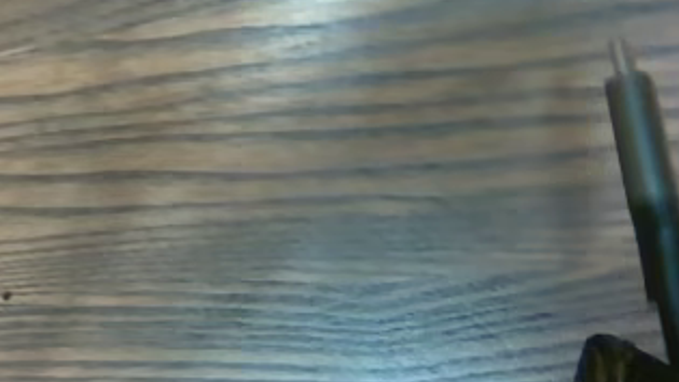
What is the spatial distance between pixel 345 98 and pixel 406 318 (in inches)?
2.23

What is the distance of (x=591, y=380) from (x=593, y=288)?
7.7cm

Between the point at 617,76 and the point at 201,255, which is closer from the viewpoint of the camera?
the point at 617,76

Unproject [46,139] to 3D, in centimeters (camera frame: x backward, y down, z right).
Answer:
(-18.0, -1.4, -7.9)

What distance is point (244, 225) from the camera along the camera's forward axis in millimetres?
180

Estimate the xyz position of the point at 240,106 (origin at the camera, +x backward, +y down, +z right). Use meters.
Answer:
(-0.172, -0.021, -0.025)

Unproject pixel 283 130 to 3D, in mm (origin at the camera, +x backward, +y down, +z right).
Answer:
(-172, -15, -14)

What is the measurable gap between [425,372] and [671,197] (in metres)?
0.070

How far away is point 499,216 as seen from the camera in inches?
6.77

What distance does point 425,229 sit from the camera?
0.175 meters

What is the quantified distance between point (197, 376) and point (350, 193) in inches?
2.66

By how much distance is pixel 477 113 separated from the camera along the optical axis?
0.545 feet

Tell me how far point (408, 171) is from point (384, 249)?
0.067 feet

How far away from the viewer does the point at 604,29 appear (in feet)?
0.519

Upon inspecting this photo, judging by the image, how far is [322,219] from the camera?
0.177 metres

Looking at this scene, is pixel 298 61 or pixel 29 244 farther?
pixel 29 244

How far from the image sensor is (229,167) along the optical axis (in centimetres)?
17.6

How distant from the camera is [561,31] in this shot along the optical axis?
159 millimetres

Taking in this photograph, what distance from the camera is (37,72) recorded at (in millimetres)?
175

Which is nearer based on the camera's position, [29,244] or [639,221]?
[639,221]

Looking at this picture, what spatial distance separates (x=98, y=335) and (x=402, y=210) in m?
0.092
